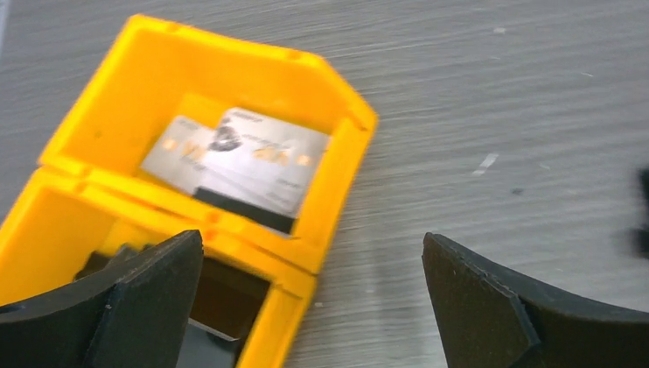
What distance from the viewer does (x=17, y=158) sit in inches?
12.80

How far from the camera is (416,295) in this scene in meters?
0.255

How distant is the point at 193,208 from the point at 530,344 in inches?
6.90

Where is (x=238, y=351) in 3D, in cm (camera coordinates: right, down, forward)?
(-5.4, 10.6, 23.3)

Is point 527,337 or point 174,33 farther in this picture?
point 174,33

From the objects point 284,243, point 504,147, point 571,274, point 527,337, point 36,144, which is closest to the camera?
point 527,337

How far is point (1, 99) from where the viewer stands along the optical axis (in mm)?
350

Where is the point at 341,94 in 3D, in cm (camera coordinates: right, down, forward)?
(1.1, -5.9, 25.0)

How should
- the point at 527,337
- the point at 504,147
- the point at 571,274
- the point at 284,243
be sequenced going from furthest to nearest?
the point at 504,147
the point at 571,274
the point at 284,243
the point at 527,337

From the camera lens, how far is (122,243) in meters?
0.277

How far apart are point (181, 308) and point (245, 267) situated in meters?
0.100

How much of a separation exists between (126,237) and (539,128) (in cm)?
32.4

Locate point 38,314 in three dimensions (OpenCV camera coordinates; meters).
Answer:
(-0.054, 0.025, 0.069)

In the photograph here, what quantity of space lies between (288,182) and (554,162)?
197mm

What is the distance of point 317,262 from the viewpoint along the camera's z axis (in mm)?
235

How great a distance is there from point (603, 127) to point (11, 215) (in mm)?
404

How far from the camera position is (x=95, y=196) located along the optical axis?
0.217 metres

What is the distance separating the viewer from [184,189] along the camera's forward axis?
0.288 meters

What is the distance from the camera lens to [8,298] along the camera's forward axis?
22.2 centimetres

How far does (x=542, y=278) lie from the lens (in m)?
0.252

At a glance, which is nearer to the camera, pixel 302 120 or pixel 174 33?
pixel 174 33

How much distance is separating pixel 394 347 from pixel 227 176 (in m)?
0.170
